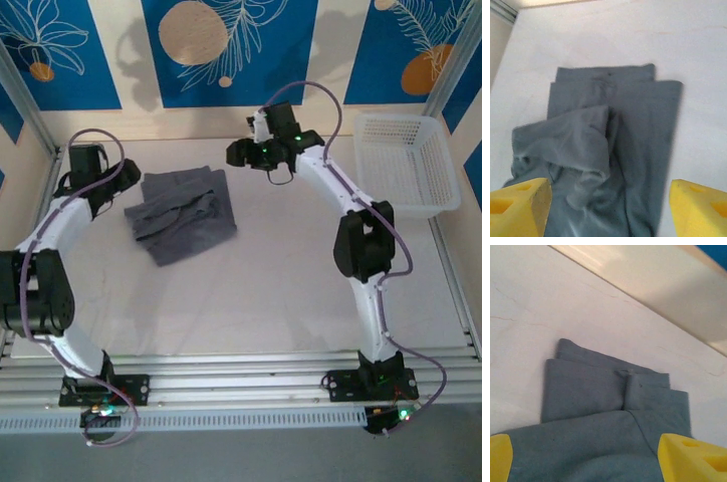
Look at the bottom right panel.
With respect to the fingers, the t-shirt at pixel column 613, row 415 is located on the right.
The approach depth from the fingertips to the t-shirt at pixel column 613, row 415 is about 15.4 centimeters.
